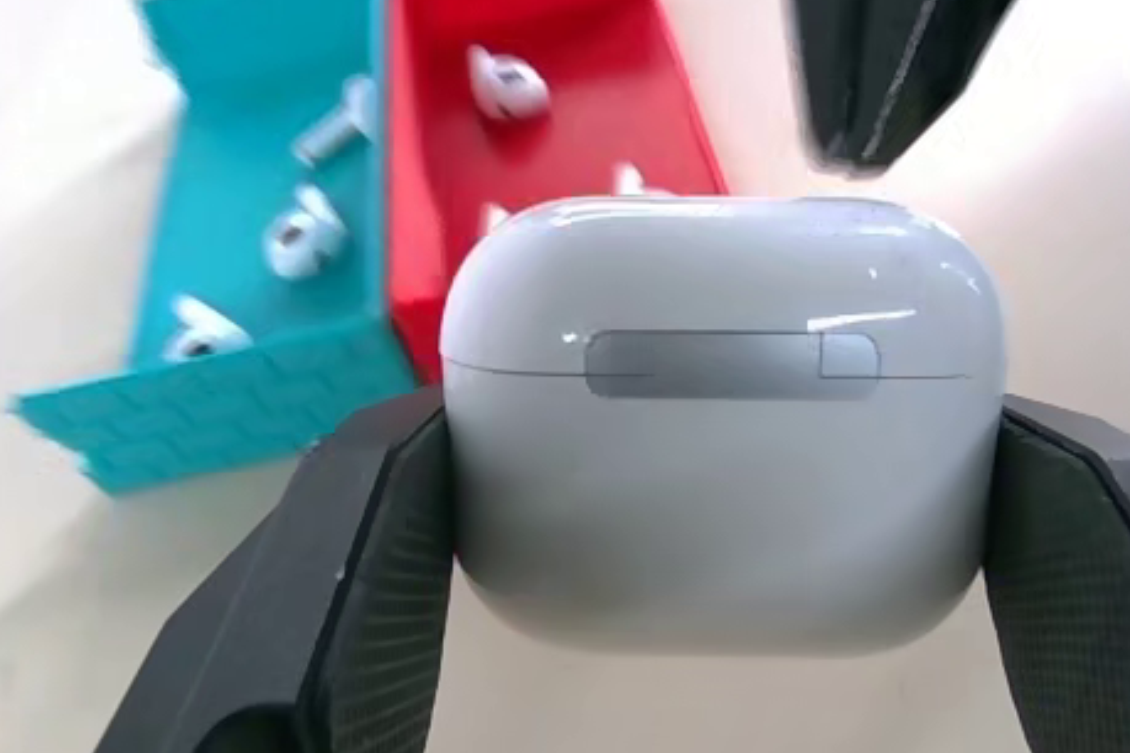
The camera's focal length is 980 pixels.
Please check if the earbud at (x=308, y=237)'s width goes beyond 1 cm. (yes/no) yes
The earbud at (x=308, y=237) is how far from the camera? approx. 29.4 cm
